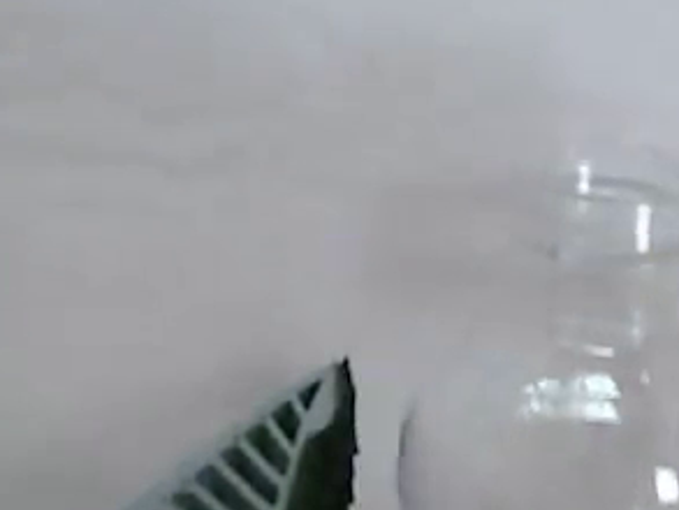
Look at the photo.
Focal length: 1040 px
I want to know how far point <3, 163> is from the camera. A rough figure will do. 14 cm
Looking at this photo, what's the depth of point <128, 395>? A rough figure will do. 15 cm
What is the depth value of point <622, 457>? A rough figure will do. 13 cm
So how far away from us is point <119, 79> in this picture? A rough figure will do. 14 cm
